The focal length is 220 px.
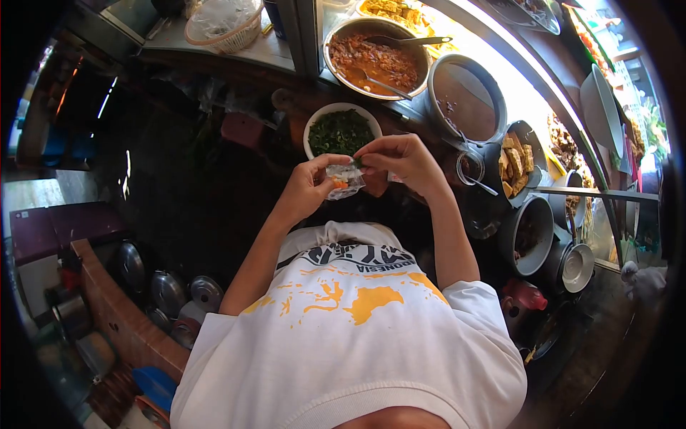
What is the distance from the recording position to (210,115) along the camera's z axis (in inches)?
45.71

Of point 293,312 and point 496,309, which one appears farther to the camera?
point 496,309

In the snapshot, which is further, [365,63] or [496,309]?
[365,63]

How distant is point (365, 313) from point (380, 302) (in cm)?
2.2

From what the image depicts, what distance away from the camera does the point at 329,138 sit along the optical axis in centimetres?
42.4

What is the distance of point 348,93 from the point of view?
48.9 cm

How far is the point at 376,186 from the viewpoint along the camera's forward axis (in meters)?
0.488

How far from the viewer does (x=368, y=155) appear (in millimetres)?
301

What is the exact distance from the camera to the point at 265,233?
0.982 ft

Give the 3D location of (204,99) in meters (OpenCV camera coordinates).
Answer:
(-0.683, -0.546, 0.843)

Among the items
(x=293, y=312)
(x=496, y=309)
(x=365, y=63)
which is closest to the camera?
(x=293, y=312)

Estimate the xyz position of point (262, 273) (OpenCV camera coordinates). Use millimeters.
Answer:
(-112, 92, 290)

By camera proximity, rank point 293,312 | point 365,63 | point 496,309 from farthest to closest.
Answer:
point 365,63 → point 496,309 → point 293,312

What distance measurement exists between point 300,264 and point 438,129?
0.438 meters

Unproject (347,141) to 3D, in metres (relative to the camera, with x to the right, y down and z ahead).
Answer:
(0.014, -0.141, 0.442)

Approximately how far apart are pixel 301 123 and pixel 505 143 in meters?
0.525

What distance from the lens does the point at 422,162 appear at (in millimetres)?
274

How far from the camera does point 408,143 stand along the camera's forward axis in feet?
0.915

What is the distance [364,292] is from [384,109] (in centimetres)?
41.8

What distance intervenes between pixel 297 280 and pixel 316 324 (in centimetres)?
6.3

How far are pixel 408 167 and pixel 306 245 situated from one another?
23.8 cm

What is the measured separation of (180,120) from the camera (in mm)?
1217
